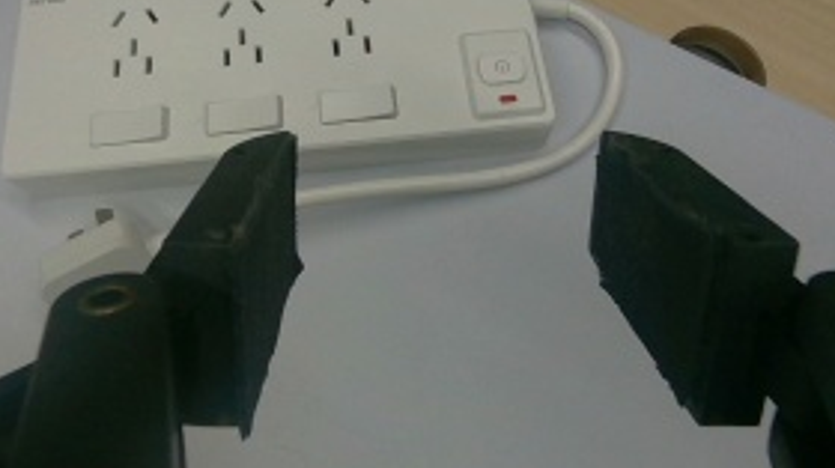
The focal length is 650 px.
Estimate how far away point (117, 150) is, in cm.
24.5
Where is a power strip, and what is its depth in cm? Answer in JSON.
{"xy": [371, 55], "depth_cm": 26.2}
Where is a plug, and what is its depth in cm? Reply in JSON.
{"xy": [105, 248], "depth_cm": 21.8}
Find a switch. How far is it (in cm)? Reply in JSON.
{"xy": [117, 126], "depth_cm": 24.7}
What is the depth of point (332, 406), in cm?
23.2
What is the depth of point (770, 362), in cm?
7.3
